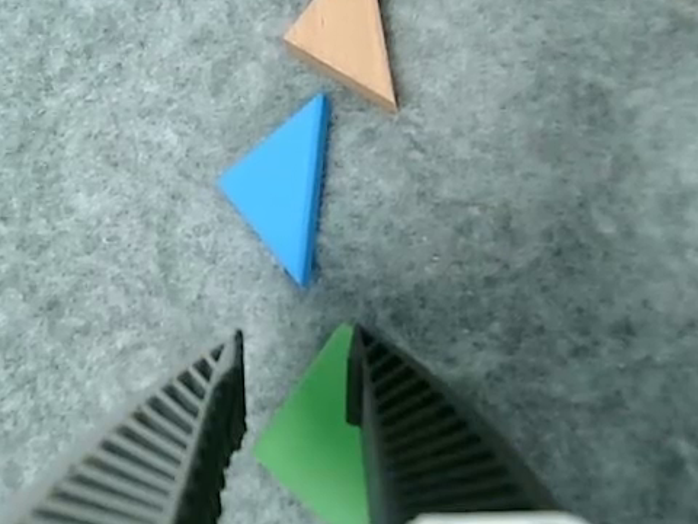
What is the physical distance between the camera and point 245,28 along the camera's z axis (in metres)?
0.179

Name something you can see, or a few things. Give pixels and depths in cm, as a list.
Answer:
- green triangle (317, 447): 14.0 cm
- light blue triangle (282, 189): 16.0 cm

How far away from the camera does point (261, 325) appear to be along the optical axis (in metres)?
0.161

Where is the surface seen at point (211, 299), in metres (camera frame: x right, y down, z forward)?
(-0.035, 0.009, 0.166)

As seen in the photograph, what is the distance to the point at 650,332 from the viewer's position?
138mm

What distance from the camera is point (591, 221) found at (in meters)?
0.145

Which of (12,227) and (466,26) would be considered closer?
(466,26)

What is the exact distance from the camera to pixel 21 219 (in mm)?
187

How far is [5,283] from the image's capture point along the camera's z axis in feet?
0.603

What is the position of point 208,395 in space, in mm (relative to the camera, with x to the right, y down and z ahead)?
(-23, 21, 106)

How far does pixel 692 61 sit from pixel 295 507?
0.430ft

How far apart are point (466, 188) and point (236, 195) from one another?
56 mm

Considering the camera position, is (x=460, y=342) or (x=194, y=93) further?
(x=194, y=93)

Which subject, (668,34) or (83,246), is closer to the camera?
(668,34)

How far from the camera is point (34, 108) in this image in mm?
194

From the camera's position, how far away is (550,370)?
0.142m

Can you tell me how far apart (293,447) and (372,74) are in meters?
0.088

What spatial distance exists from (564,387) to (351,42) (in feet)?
0.305
